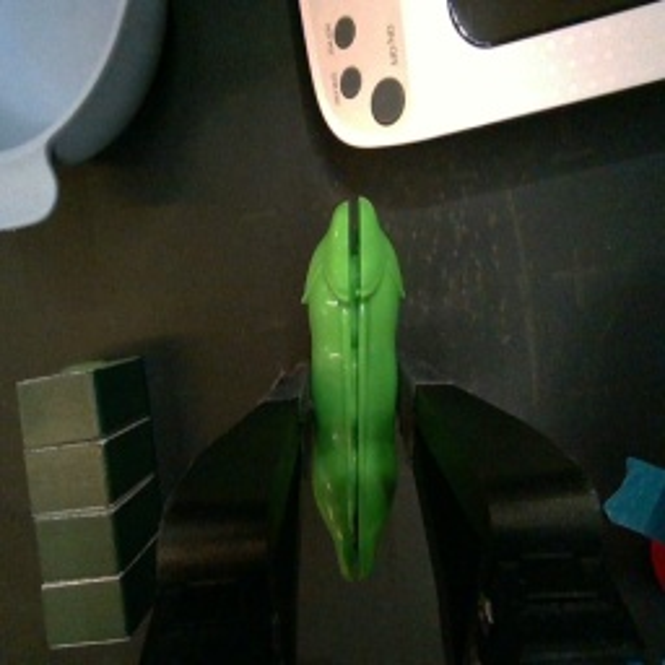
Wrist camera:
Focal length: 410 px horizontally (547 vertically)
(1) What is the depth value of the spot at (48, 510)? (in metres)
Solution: 0.156
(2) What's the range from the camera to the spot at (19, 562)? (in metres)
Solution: 0.196
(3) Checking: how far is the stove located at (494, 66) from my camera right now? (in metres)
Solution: 0.147
